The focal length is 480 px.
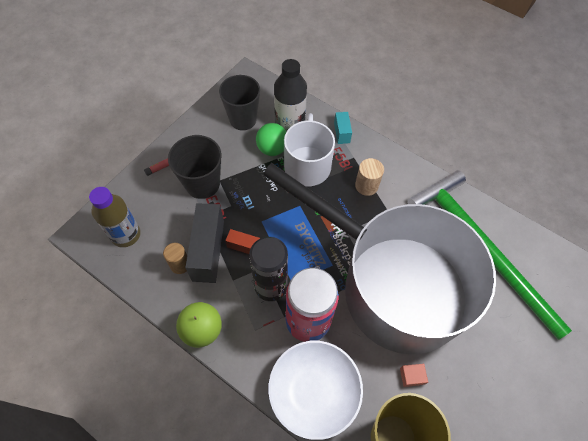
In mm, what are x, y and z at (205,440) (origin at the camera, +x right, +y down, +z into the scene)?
(-237, 589, 1292)

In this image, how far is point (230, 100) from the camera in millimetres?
908

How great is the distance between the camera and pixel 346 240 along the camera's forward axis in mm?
818

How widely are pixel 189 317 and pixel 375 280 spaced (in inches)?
11.75

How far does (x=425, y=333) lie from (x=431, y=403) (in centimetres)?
16.2

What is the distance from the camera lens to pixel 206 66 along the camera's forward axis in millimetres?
1911

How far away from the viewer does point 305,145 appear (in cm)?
89.5

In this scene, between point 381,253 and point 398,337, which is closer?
point 398,337

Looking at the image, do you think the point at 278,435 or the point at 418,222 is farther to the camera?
the point at 278,435

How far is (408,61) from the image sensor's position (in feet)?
6.380

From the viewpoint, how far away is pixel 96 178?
166.3 cm

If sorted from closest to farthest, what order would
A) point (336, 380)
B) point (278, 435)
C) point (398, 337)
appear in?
point (398, 337) < point (336, 380) < point (278, 435)

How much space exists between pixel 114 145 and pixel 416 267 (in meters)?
1.304

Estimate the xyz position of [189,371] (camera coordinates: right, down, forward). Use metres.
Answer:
(-0.298, 0.429, 1.373)

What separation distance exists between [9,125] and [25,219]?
0.415 meters

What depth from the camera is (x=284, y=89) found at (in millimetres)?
811

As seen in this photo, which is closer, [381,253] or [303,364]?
[303,364]

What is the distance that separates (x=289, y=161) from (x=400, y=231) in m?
0.222

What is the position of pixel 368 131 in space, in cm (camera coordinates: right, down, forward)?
(14.3, -17.1, 92.7)

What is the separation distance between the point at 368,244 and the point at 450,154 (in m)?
1.082

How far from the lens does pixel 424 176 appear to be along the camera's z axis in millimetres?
881

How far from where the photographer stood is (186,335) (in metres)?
0.689

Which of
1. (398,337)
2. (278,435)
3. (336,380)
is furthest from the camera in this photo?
(278,435)
